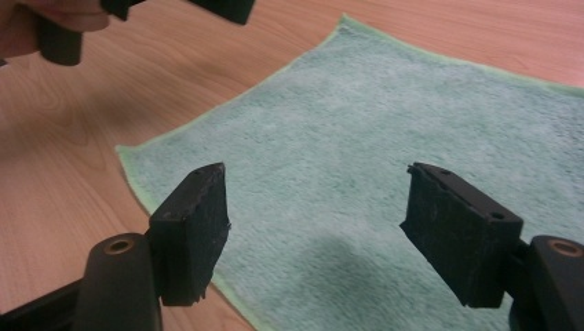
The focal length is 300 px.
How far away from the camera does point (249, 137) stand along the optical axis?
0.220 meters

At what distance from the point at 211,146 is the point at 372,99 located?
12.8 centimetres

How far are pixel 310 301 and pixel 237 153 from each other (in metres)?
0.110

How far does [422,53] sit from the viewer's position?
0.889 feet

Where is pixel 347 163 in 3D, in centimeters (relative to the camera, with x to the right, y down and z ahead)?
(3.6, -0.1, 19.3)

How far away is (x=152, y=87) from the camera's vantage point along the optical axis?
0.920 feet

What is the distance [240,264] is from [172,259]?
93 millimetres

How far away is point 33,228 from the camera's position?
0.609 ft

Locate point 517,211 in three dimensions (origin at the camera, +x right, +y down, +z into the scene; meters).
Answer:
(0.121, 0.025, 0.159)

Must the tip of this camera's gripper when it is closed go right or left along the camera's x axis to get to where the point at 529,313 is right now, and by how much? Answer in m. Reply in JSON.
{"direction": "right", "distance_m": 0.039}

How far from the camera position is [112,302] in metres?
0.049

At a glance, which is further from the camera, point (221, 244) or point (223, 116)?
point (223, 116)

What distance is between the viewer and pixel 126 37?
1.194 feet

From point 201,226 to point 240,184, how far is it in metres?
0.116

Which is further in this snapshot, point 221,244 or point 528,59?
point 528,59

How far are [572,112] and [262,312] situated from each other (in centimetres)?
23.8

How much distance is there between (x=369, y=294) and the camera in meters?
0.139

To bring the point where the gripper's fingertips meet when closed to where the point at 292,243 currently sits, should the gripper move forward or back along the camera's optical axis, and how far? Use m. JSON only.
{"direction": "forward", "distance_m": 0.048}

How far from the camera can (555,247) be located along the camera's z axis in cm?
6.2

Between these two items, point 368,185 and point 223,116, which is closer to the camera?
point 368,185

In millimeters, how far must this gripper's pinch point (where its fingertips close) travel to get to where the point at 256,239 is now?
68

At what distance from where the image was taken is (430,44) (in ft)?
0.916

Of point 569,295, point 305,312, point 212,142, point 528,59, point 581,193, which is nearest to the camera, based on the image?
point 569,295

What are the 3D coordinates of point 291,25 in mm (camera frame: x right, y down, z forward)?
(0, -157, 336)

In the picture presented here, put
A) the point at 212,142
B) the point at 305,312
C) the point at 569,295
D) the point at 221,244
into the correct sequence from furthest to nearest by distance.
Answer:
1. the point at 212,142
2. the point at 305,312
3. the point at 221,244
4. the point at 569,295

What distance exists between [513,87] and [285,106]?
0.174 meters

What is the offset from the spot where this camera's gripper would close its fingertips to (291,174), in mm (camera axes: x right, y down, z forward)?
(-9, -1, 80)
